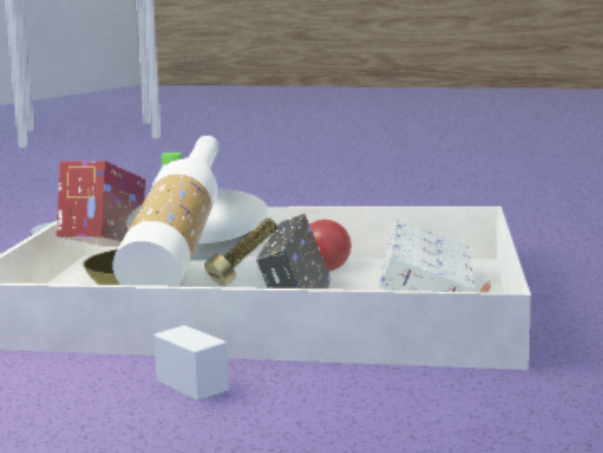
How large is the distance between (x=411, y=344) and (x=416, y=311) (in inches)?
1.38

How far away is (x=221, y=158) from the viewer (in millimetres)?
2285

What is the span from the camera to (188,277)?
127.3cm

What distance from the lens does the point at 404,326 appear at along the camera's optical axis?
37.57 inches

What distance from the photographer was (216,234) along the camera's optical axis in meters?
1.238

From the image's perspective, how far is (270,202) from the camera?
1.762 metres

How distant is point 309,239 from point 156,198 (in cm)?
20.5

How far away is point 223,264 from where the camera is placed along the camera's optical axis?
110.4 centimetres

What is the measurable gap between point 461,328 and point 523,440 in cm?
16.7

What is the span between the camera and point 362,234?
134.5 centimetres

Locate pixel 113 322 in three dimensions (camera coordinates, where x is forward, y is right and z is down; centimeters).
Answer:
(99.4, -19.9, 10.2)

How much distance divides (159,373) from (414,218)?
52.6 cm

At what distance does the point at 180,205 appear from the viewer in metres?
1.057

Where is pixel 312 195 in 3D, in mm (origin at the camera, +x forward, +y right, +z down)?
(1811, 20, -58)

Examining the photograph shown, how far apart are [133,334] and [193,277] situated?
284mm

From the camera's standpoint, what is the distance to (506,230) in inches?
46.55

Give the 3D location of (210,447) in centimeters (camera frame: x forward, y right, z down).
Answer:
(78.8, -7.5, 18.3)
